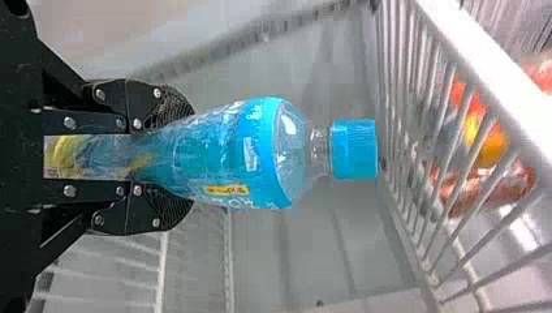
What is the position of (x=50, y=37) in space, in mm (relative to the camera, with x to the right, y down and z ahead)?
(-190, -97, 232)

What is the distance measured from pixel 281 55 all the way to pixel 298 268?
0.326m

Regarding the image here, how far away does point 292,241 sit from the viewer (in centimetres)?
46.7

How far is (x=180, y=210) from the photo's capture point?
157mm

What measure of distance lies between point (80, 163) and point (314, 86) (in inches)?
9.00

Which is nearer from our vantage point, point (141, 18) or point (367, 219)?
point (141, 18)

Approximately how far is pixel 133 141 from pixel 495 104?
16.8 cm

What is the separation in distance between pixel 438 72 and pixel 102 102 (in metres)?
0.172

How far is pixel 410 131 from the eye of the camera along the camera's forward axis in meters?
0.244

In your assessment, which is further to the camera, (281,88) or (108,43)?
(281,88)

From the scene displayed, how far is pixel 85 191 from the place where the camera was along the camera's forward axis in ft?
0.366

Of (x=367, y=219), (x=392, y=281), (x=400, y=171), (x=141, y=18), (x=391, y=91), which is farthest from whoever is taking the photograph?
(x=367, y=219)

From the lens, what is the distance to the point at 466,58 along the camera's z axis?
11.3 cm

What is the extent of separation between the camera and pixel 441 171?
0.190 meters

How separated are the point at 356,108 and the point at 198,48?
199 millimetres

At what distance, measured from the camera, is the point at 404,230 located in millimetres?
426

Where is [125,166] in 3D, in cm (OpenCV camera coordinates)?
(-8.7, 0.6, 15.8)

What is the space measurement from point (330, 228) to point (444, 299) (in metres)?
0.179

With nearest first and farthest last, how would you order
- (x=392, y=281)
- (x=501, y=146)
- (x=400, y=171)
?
(x=501, y=146), (x=400, y=171), (x=392, y=281)

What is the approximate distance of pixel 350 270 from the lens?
424 millimetres

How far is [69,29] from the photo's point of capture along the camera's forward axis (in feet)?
0.752

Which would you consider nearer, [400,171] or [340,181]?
[400,171]

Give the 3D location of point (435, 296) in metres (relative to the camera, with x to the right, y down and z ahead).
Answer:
(0.189, 0.173, 0.342)
